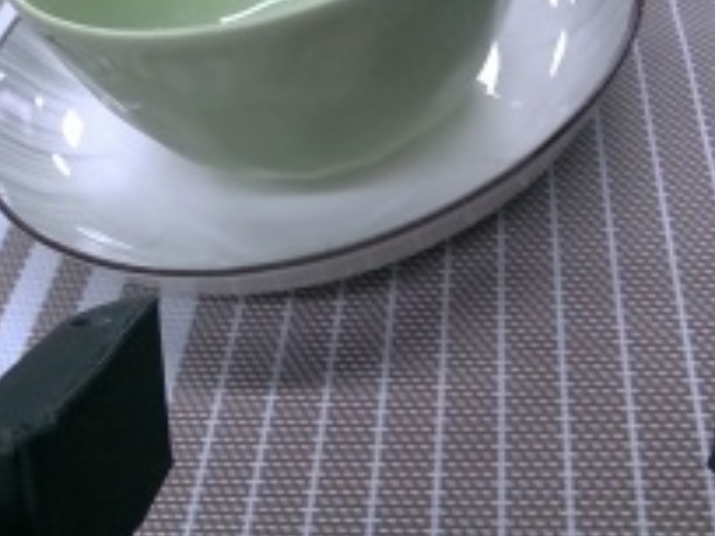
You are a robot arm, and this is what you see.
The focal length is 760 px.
Q1. Find the distance between pixel (359, 324) and the camera. A rough figure will do. Say it as you would aloud.
A1. eighteen centimetres

Q2. How far from the camera would you say the green bowl seen at (275, 19) is? A rough figure will do. Say it as you would aloud.
A2. thirteen centimetres

Q3. Less than 6.8 centimetres between the lens and the placemat seen at (552, 453)? Yes or no?
A3. no

Q4. whether pixel (685, 40) is farther from the viewer than pixel (625, 222)
Yes or no?
A4. yes

Q5. Work out how far the green bowl seen at (275, 19) is from pixel (369, 296). A rough figure will do. Say it as you would aloud.
A5. seven centimetres

Q6. Tell me the distance from the viewpoint to pixel (376, 460). A rough figure will do. Say it as you would aloud.
A6. sixteen centimetres

